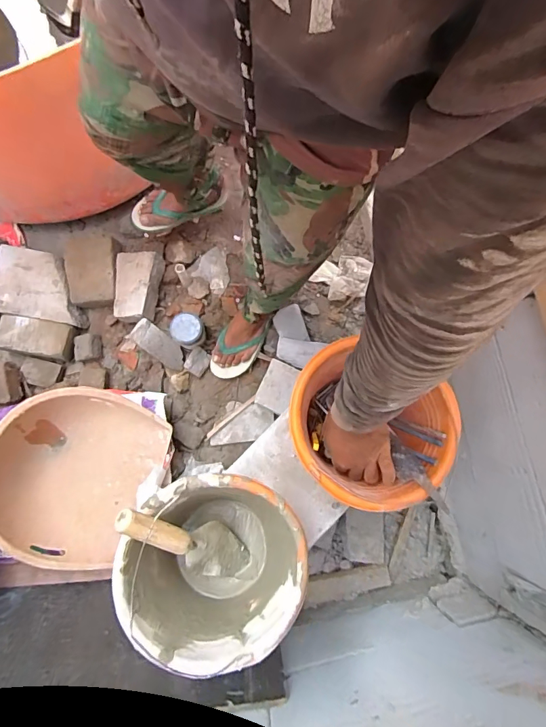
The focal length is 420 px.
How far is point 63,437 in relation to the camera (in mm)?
1213

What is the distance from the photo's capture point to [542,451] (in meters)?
0.716

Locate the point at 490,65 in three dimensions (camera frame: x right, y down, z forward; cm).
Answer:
(7.3, -10.0, 14.2)

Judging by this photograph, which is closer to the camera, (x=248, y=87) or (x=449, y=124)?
(x=449, y=124)

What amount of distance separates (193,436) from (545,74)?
1205 millimetres

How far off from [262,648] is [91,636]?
0.576 meters

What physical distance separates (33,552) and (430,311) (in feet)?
3.737

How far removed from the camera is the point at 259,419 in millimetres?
1251

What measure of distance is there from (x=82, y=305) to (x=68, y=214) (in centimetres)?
26.4

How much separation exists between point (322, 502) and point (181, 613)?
0.292 meters

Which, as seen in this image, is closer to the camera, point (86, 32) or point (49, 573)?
point (86, 32)

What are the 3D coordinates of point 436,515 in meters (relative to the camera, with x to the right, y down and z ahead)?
(0.443, 0.412, 1.142)

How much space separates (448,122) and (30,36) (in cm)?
180.9

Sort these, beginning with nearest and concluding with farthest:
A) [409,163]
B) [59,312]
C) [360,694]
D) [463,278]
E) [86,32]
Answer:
[409,163] < [463,278] < [86,32] < [360,694] < [59,312]

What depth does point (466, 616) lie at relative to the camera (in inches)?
37.44

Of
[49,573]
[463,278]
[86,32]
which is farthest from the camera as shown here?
[49,573]

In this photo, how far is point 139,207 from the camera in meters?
1.205

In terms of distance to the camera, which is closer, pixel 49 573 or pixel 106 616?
pixel 106 616

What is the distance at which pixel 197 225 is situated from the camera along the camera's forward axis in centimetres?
136.4

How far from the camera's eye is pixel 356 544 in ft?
3.644

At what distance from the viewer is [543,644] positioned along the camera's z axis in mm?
786

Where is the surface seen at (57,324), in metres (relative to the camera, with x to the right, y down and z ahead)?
(-0.624, -0.113, 1.224)

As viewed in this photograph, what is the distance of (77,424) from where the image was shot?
1208 millimetres
